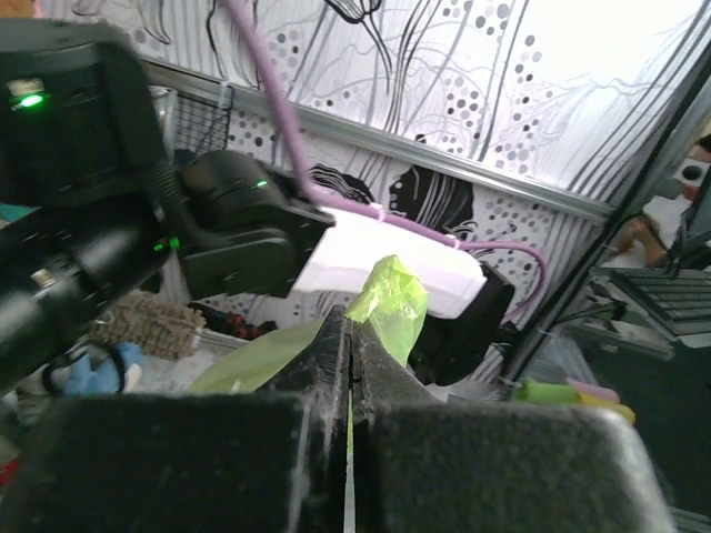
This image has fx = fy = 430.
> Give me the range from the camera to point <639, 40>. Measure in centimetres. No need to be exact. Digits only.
61
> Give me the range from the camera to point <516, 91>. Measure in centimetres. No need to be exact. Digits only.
66
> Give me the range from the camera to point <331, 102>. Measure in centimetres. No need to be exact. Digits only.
69
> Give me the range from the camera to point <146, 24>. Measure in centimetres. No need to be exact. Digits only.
65
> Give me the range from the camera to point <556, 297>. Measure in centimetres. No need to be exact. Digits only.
84
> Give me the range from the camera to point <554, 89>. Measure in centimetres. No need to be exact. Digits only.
65
